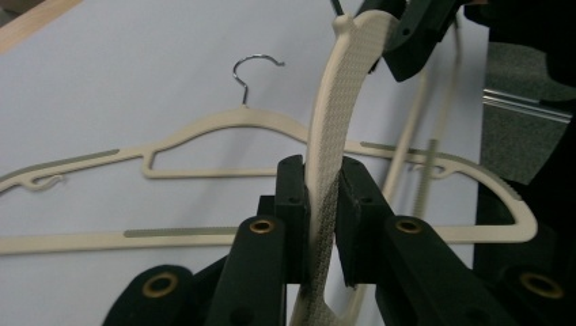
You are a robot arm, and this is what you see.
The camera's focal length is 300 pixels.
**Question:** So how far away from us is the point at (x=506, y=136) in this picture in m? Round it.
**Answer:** roughly 1.01 m

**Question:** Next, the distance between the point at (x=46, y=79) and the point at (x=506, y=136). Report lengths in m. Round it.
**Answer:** roughly 1.22 m

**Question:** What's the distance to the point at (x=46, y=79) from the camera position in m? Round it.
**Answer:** roughly 0.30 m

